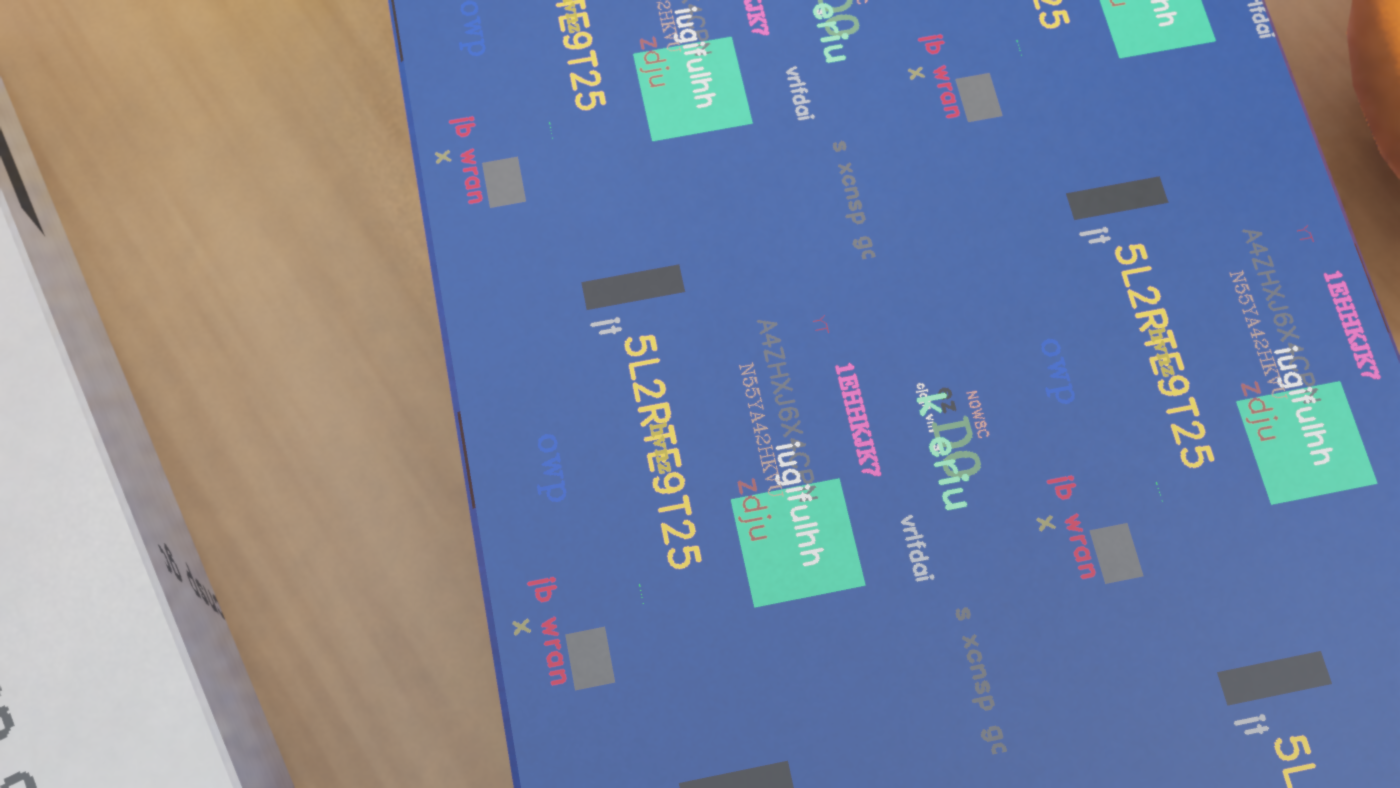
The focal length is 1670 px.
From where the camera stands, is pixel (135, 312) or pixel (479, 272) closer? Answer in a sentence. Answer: Of pixel (135, 312) and pixel (479, 272), the shallower in depth is pixel (479, 272).
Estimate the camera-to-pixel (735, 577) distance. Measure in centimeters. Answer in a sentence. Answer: Measured from the camera, pixel (735, 577) is 17.6cm away.
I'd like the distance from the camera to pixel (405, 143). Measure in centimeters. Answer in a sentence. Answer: Pixel (405, 143) sits 26.9cm from the camera.
